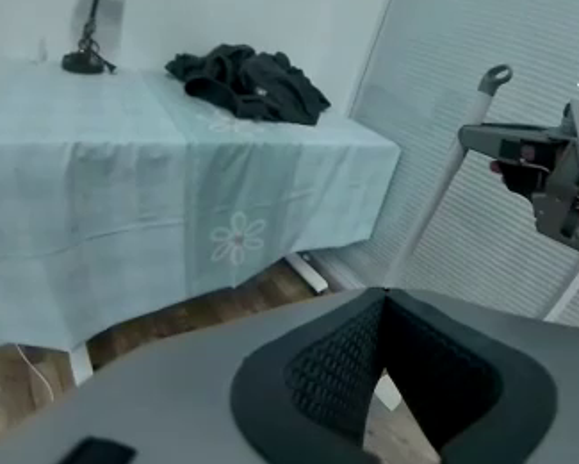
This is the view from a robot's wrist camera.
Looking through the camera, point (301, 4) is about 87.9 centimeters away.
The photo places point (337, 129) at a depth of 85.2 centimeters.
Of the two, point (449, 195) and point (221, 254), the farther is point (449, 195).
The distance from the camera to point (378, 102) is 96.7 centimeters.
